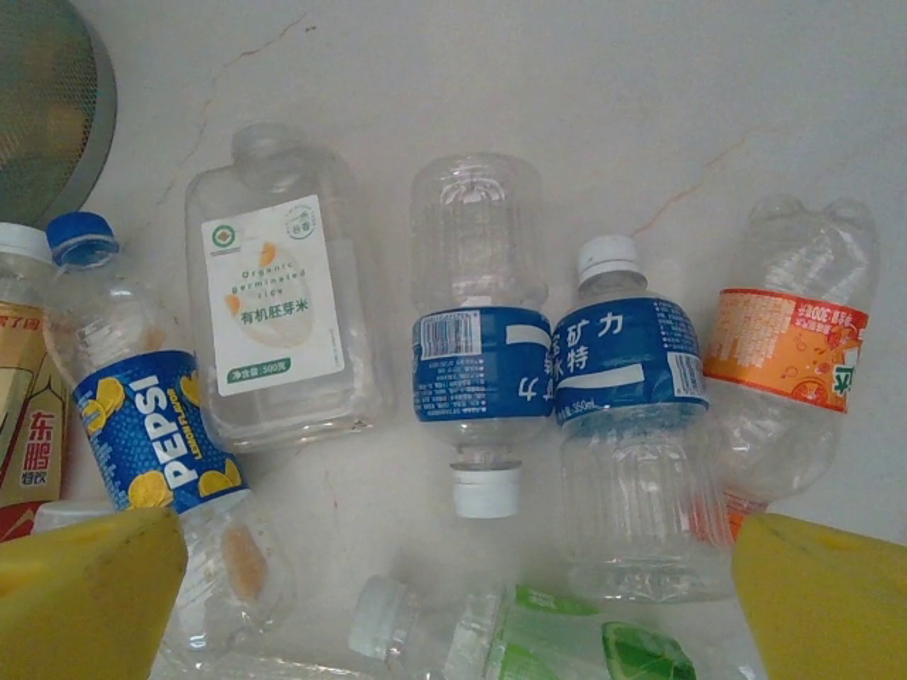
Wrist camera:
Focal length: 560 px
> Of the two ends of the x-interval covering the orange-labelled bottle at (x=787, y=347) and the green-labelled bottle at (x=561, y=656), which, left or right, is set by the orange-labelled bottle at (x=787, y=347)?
right
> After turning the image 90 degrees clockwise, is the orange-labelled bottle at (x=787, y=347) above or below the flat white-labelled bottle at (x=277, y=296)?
below
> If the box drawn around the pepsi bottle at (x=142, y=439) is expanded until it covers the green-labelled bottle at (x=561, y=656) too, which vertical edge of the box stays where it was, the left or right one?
left
